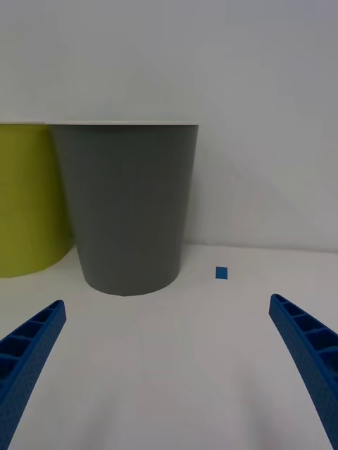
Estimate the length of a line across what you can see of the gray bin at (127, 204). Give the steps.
Physical size ≈ 15.7 cm
Edges: (69, 209), (185, 210)
Apparent size = √((185 - 69)² + (210 - 209)²) = 116 px
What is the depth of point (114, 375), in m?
0.265
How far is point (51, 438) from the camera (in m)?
0.211
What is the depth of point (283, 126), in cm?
45.7
